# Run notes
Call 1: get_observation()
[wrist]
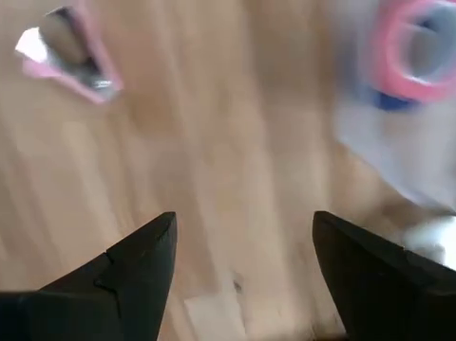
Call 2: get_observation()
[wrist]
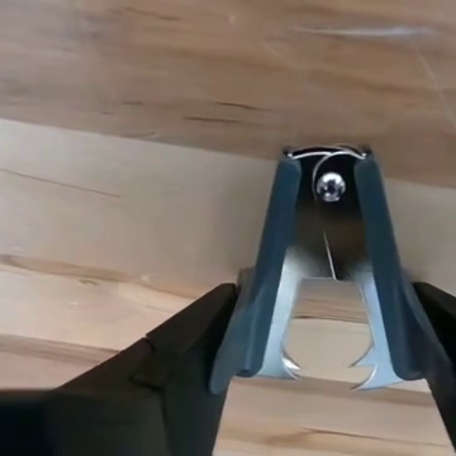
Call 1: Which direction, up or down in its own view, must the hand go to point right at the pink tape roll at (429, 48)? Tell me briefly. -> Should be up.
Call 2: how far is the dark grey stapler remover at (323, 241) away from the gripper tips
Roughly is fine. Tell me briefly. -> Approximately 30 millimeters.
